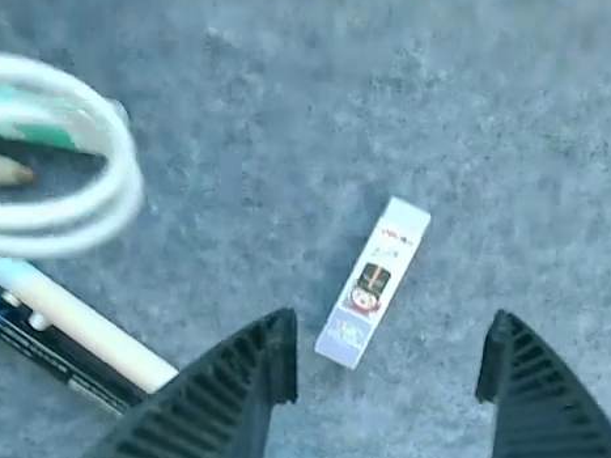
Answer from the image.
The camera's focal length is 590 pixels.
Give me a length estimate for the small eraser at (x=385, y=258). [cm] Leave out the unit.
Answer:
5.9
Planning a pinch grasp on the small eraser at (x=385, y=258): how wide is it, in cm? Leave out the unit.
Answer:
1.6
